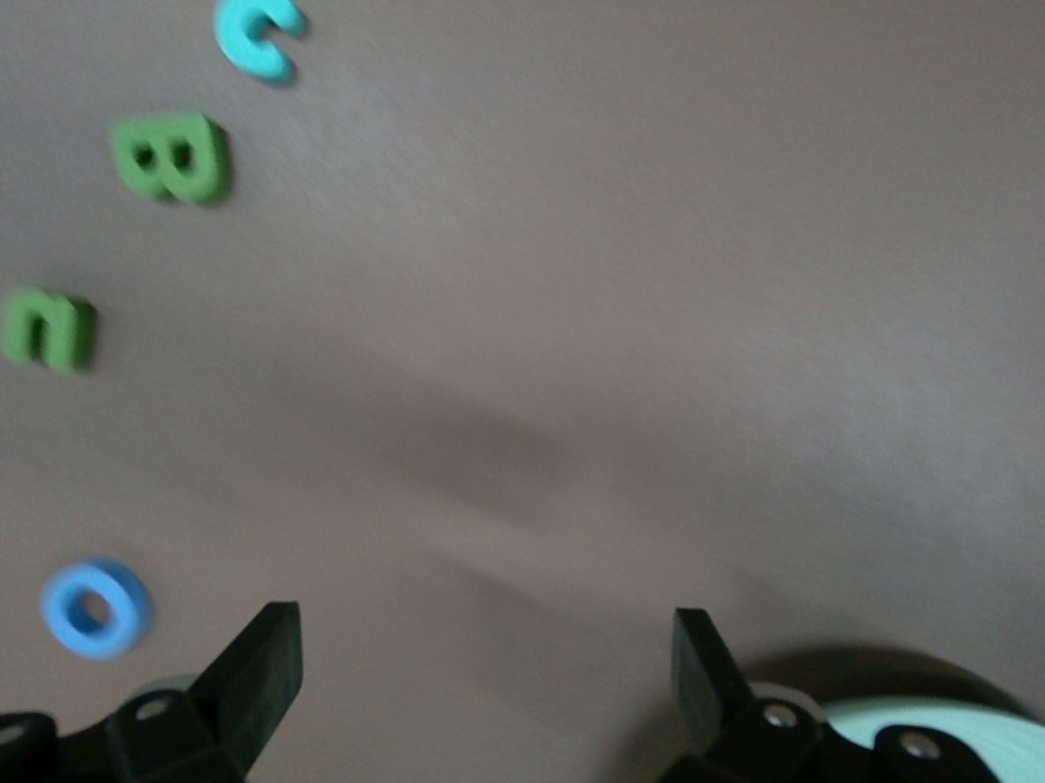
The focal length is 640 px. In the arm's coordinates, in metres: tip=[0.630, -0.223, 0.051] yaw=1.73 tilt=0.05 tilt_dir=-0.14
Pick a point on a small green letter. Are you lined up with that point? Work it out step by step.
Small green letter: pixel (49, 327)
Going straight down, the gripper lands at: (500, 555)
Offset right in the picture ≈ -0.146 m
Offset up in the picture ≈ 0.082 m
Picture right, in the arm's axes = (cos(yaw), sin(yaw)) = (cos(1.73), sin(1.73)) = (-0.159, 0.987)
Picture up, in the arm's axes = (-sin(yaw), cos(yaw)) = (-0.987, -0.159)
Move = offset right * picture right + offset up * picture up = -0.146 * (-0.159, 0.987) + 0.082 * (-0.987, -0.159) = (-0.058, -0.157) m
Goal = tip + move = (0.630, -0.223) + (-0.058, -0.157) = (0.572, -0.380) m
Distance to move = sqrt((-0.058)^2 + (-0.157)^2) = 0.167 m
Lined up (within 0.02 m)? 0.167 >= 0.02, so no
